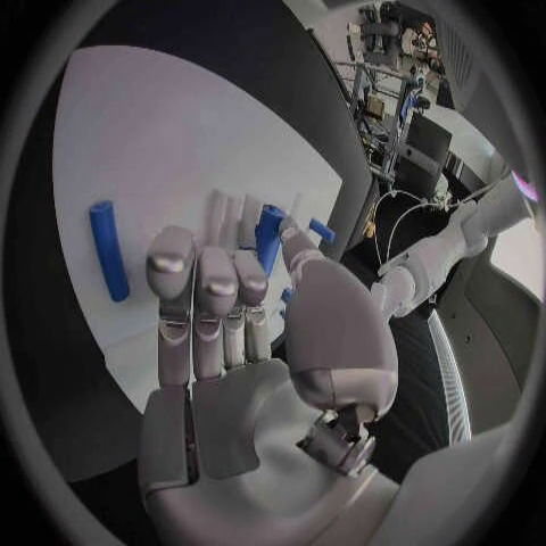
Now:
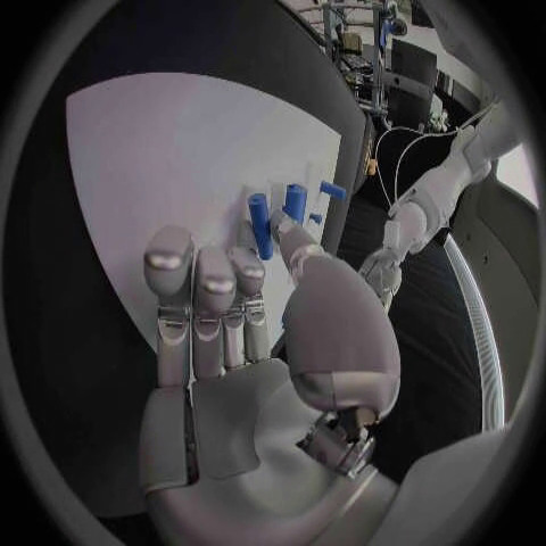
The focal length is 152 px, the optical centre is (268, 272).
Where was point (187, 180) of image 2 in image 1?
[158, 154]
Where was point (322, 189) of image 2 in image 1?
[311, 226]
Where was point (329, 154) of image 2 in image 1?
[326, 194]
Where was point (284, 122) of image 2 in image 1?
[281, 139]
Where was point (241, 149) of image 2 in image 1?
[224, 146]
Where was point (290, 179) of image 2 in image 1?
[276, 202]
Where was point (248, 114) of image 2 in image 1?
[241, 114]
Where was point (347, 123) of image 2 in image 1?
[352, 172]
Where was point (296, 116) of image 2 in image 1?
[295, 139]
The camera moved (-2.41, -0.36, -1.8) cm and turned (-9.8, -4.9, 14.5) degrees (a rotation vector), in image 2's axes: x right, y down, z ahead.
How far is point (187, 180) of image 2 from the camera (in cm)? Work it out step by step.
Match in image 1: (158, 154)
Lens distortion: too large to triangulate
Depth by eye: about 8.3 cm
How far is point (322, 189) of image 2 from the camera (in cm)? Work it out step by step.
Match in image 1: (311, 226)
Lens distortion: too large to triangulate
Depth by eye: about 24.1 cm
